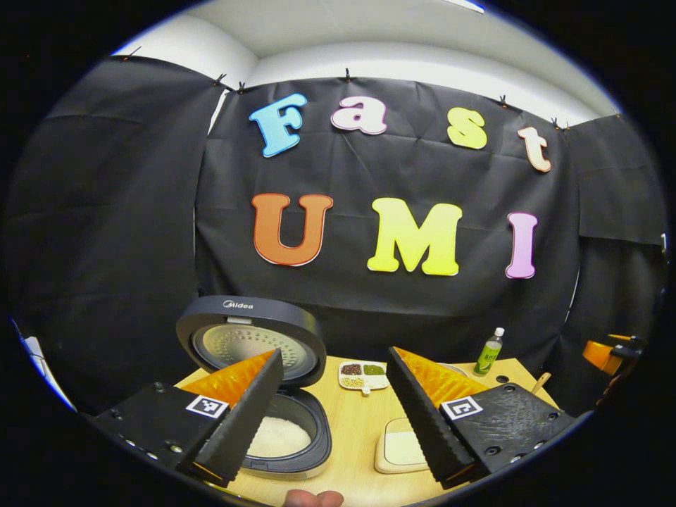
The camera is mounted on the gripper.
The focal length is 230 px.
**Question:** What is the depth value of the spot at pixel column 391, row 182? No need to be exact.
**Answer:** 76 cm

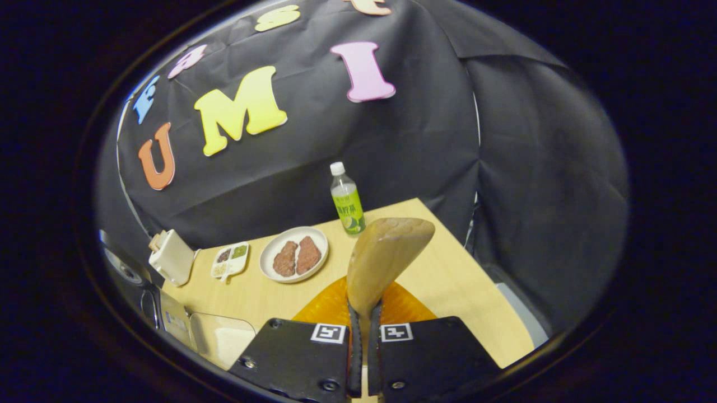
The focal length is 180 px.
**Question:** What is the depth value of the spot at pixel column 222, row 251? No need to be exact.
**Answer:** 50 cm

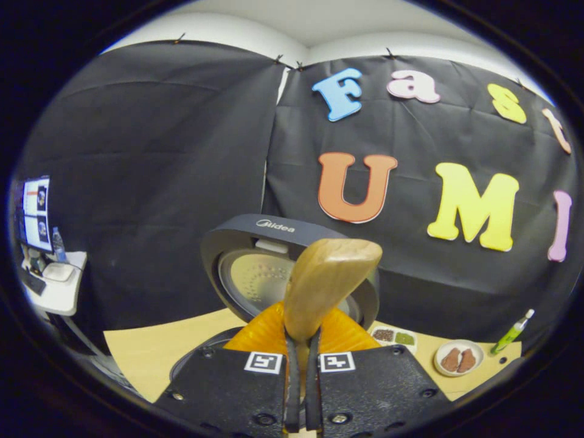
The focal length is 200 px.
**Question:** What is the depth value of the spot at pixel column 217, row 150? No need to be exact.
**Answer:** 80 cm

